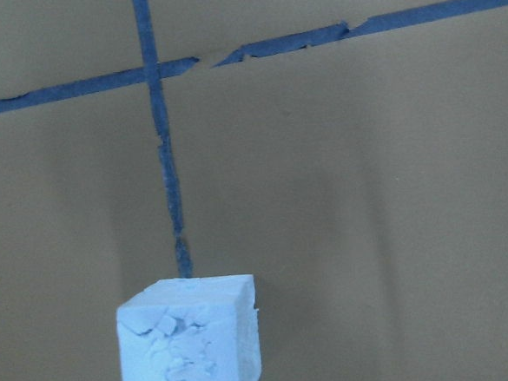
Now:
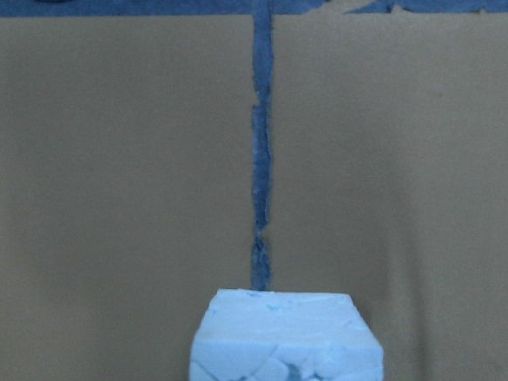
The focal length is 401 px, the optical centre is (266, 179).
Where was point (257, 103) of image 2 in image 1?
[161, 144]
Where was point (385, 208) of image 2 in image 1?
[263, 203]
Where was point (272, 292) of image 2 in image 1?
[192, 276]
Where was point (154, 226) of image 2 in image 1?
[105, 243]
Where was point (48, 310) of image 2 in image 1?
[45, 313]
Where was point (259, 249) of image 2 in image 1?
[179, 247]
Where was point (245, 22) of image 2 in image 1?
[143, 88]
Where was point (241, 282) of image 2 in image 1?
[172, 272]
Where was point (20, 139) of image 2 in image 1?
[7, 198]
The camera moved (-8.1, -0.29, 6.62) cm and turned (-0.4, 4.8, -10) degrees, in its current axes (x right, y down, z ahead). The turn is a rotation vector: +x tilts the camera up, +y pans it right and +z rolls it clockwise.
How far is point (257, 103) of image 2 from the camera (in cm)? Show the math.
Same point in image 1: (161, 144)
Lens distortion: small
Corrected for the turn = (161, 144) rotated by (0.4, -4.8, 10) degrees = (133, 119)
Disparity in x = 133 - 257 = -124 px
Pixels from centre = 133 - 266 = -133 px
Depth = (focal length * move right - pixels from centre * move ahead) / disparity = (401 * (-8.1) - (-133) * 6.62) / (-124) = (-3248.1 - (-880.46)) / (-124) = -2367.64 / (-124) = 19.1 cm
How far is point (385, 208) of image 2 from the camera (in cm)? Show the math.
Same point in image 1: (263, 203)
Lens distortion: small
Corrected for the turn = (263, 203) rotated by (0.4, -4.8, 10) degrees = (226, 196)
Disparity in x = 226 - 385 = -159 px
Pixels from centre = 226 - 266 = -40 px
Depth = (focal length * move right - pixels from centre * move ahead) / disparity = (401 * (-8.1) - (-40) * 6.62) / (-159) = (-3248.1 - (-264.8)) / (-159) = -2983.3 / (-159) = 18.8 cm
